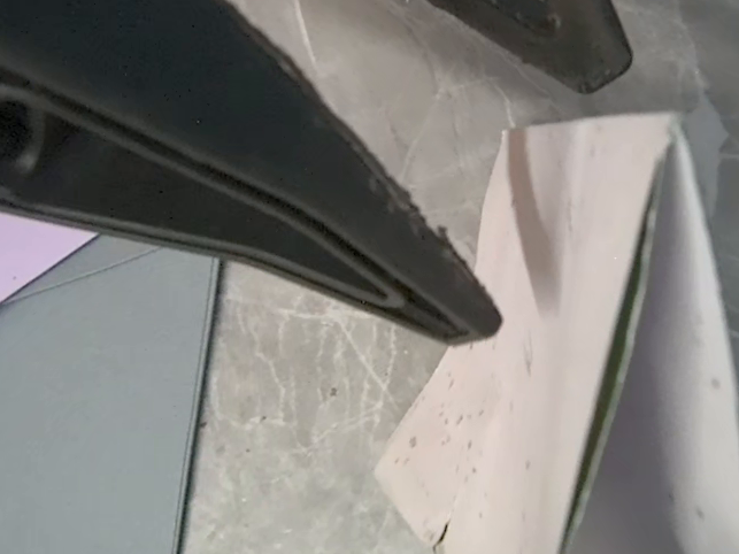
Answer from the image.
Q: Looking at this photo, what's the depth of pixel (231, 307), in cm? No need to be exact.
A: 22 cm
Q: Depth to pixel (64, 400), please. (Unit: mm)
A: 231 mm
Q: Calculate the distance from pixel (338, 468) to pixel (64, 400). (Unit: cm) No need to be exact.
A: 8 cm
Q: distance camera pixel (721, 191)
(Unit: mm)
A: 179 mm
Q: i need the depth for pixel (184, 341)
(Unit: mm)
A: 222 mm
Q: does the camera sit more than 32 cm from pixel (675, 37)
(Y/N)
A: N
